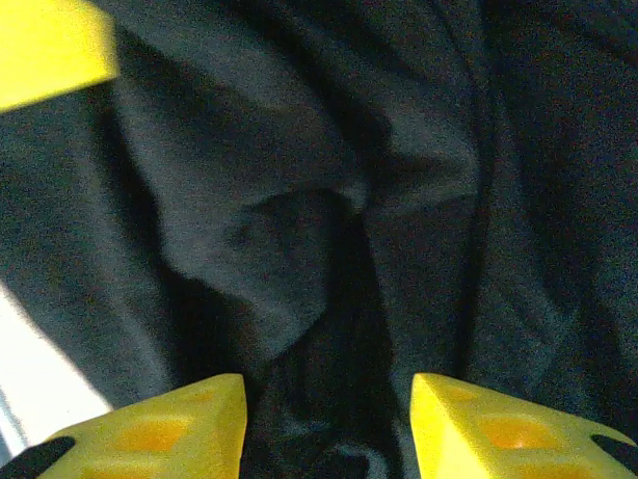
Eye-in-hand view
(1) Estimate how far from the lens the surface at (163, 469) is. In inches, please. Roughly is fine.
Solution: About 2 inches
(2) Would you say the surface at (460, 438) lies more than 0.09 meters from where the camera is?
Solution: No
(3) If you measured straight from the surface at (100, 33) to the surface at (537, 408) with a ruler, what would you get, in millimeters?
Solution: About 117 millimeters
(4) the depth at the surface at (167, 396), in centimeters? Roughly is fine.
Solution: About 8 centimeters
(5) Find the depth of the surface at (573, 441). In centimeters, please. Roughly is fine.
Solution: About 6 centimeters
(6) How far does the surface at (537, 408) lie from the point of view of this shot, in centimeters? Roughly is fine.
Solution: About 7 centimeters
